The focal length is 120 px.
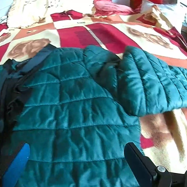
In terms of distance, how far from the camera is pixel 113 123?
171 millimetres

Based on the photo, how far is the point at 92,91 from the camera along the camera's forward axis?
0.205 metres

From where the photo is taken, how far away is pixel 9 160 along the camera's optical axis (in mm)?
59

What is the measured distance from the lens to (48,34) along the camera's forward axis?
0.468m

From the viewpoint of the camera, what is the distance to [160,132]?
0.185 metres

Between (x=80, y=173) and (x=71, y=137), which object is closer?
(x=80, y=173)

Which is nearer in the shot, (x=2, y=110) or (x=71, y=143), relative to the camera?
(x=71, y=143)

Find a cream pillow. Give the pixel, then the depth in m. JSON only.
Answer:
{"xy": [34, 10], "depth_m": 0.724}

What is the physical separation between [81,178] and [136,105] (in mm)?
128

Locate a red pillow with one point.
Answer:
(109, 4)

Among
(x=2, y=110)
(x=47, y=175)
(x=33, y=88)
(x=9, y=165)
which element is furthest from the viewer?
(x=33, y=88)

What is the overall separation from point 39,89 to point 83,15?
0.820 m

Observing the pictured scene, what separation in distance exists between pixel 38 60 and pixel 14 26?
79.4 centimetres

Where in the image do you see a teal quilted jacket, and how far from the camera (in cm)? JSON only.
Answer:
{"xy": [73, 118], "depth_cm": 17.7}

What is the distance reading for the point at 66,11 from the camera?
780mm

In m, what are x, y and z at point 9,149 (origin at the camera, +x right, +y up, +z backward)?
(-0.126, -0.082, -0.135)

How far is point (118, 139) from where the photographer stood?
0.155m

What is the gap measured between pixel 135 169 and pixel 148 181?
20mm

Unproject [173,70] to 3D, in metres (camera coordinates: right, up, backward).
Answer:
(0.223, 0.070, -0.276)

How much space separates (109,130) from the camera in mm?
163
